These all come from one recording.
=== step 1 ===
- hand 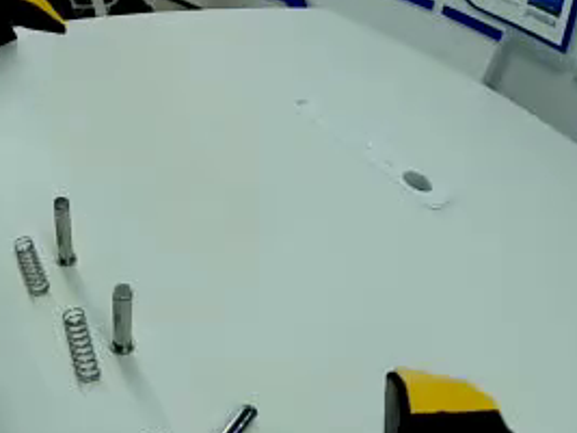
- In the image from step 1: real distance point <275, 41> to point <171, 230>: 61.2 cm
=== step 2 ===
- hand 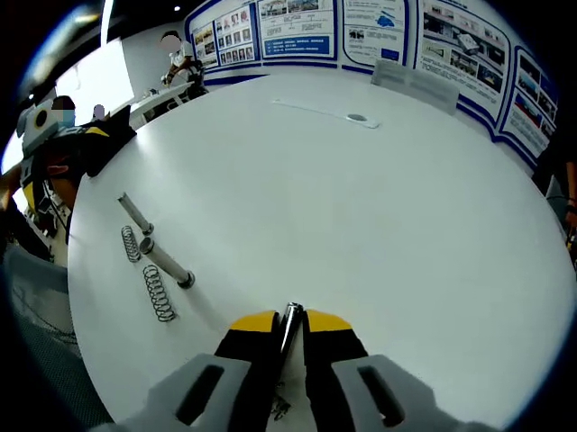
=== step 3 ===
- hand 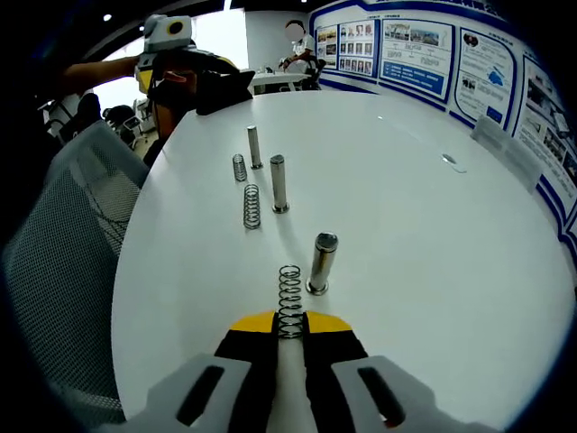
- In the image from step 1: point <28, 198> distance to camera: 36.2 cm
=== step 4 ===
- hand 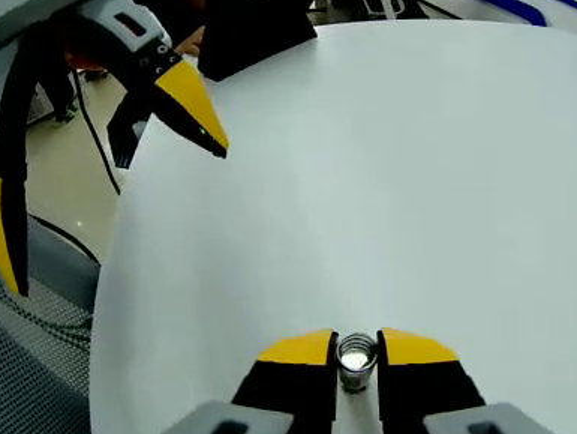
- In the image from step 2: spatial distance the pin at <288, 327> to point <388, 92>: 86.9 cm
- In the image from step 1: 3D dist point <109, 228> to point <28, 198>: 8.5 cm
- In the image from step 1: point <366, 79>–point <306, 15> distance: 42.2 cm
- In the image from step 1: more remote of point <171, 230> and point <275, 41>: point <275, 41>
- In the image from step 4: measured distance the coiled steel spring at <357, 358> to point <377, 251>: 11.6 cm
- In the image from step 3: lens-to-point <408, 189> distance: 21.4 cm
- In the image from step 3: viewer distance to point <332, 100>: 56.3 cm
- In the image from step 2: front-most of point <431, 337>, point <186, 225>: point <431, 337>
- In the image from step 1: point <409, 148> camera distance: 61.2 cm
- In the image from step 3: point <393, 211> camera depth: 18.7 cm
